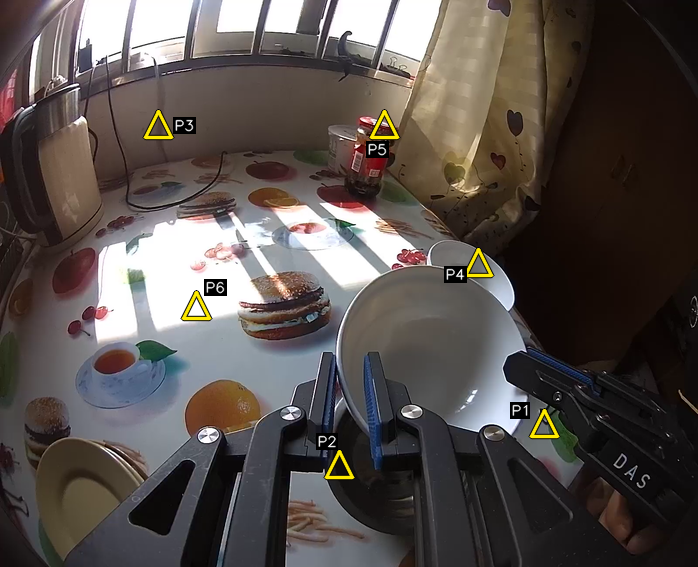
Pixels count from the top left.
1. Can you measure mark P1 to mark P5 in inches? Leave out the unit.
18.8
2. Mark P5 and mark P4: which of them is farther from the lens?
mark P5
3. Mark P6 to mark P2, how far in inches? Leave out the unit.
7.8
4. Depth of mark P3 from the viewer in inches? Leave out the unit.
14.3
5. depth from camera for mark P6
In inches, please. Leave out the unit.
9.4
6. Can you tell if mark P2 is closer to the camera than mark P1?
Yes
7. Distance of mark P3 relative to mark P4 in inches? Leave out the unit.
24.9
